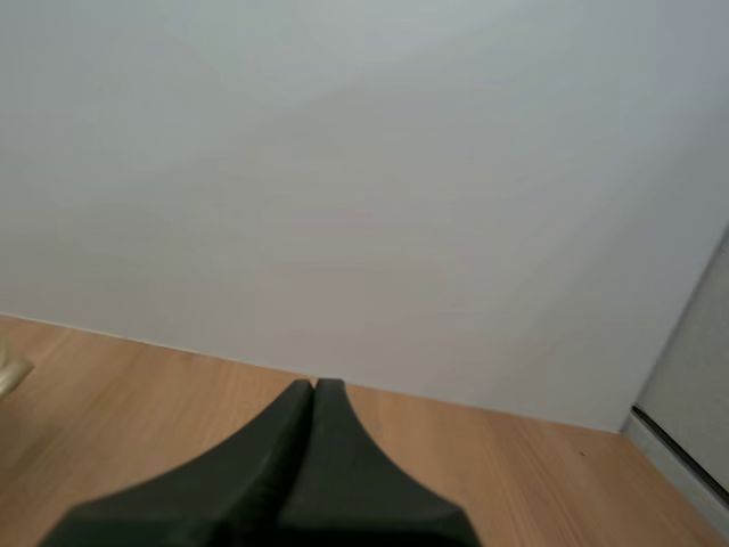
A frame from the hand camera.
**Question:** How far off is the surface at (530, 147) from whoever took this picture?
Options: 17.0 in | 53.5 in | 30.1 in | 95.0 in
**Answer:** 17.0 in

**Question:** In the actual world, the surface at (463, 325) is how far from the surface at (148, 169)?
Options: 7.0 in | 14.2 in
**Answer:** 14.2 in

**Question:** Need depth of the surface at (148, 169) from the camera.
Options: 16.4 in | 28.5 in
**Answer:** 16.4 in

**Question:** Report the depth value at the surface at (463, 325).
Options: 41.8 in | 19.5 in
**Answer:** 19.5 in

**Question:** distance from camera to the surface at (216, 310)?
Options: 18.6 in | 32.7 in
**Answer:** 18.6 in

